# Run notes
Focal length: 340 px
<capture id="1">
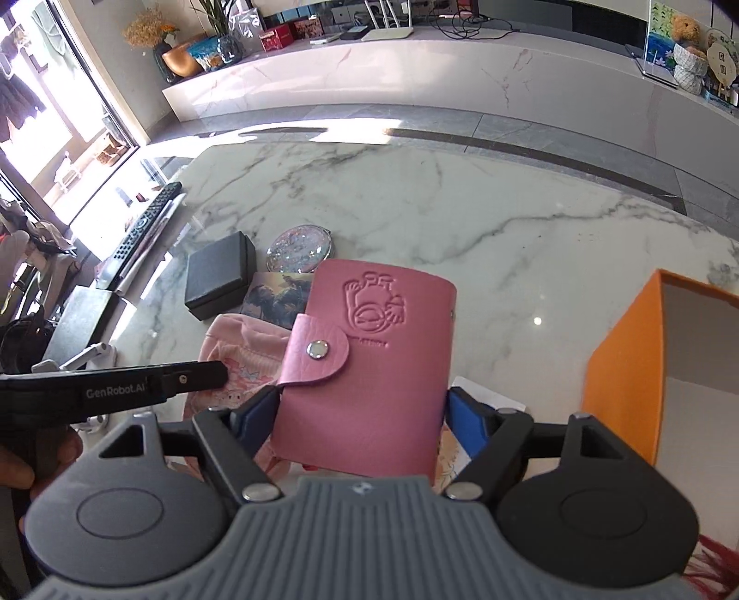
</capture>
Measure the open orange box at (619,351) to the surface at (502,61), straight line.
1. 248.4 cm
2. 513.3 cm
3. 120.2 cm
3

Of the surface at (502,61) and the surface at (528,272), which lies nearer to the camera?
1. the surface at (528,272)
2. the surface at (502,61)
1

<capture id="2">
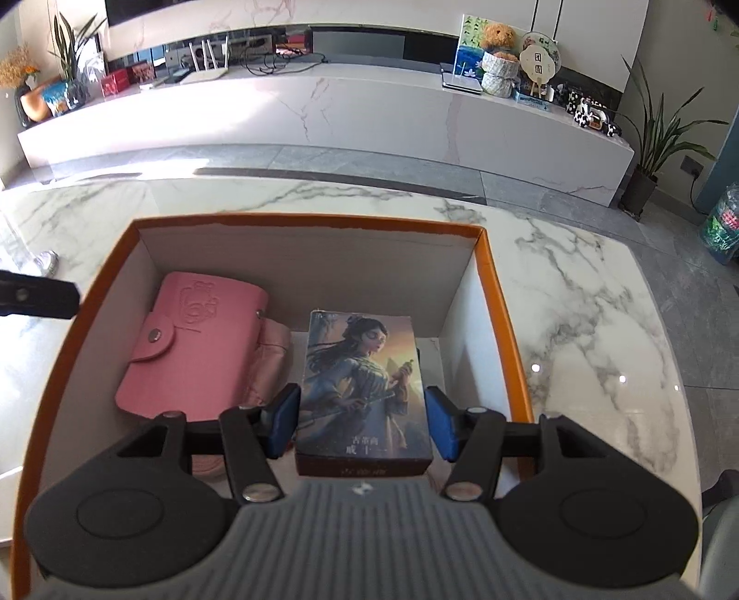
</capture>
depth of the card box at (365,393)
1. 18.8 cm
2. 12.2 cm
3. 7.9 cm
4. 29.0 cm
2

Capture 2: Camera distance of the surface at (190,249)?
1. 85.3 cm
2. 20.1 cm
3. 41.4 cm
2

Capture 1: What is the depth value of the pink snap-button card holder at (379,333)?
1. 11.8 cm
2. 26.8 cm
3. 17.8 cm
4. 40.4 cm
1

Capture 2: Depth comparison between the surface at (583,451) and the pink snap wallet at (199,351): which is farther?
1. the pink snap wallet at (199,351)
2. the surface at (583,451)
1

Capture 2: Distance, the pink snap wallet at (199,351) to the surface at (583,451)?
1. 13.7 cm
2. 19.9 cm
2

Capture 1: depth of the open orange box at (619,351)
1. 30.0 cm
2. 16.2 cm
2

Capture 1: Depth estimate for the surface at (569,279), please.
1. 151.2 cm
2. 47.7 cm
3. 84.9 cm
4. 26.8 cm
4

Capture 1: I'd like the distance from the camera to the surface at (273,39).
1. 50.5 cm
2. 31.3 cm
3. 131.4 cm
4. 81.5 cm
3

